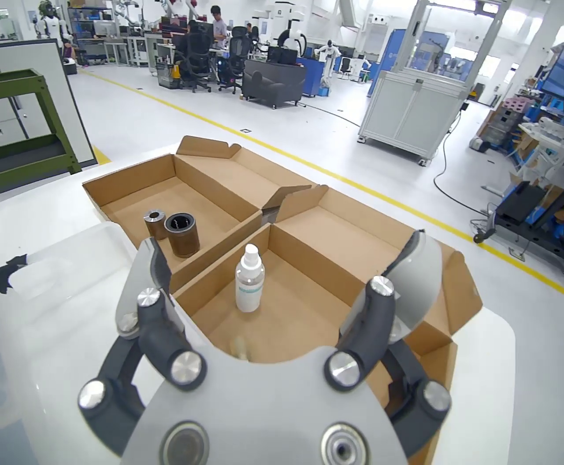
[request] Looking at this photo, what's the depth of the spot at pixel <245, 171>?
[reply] 0.62 m
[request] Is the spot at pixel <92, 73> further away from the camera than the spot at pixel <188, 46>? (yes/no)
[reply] yes
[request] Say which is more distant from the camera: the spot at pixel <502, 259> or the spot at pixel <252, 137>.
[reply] the spot at pixel <252, 137>
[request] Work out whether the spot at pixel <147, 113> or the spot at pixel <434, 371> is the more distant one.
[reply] the spot at pixel <147, 113>
